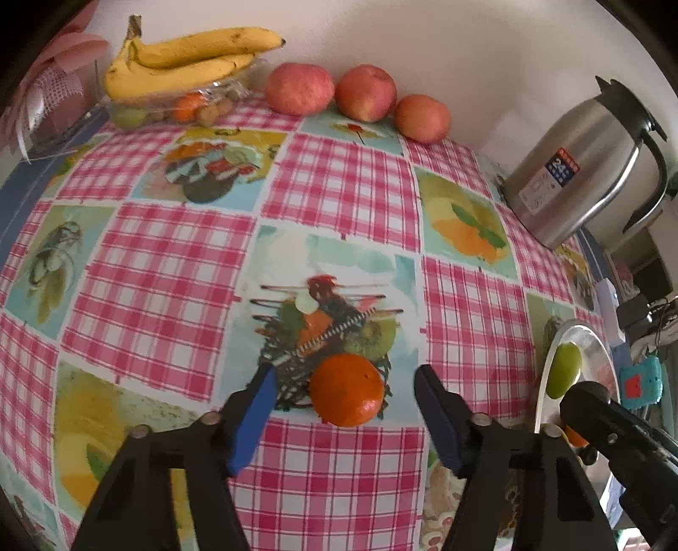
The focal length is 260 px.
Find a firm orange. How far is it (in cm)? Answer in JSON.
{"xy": [344, 387], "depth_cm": 11.0}
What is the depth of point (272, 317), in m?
0.14
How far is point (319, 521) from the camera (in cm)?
10.1
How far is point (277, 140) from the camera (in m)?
0.21
